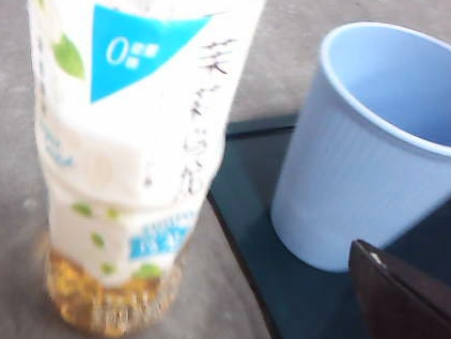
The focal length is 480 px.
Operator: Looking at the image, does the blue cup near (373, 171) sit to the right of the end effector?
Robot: yep
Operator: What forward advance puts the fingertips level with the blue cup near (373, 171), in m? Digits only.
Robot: 0.071
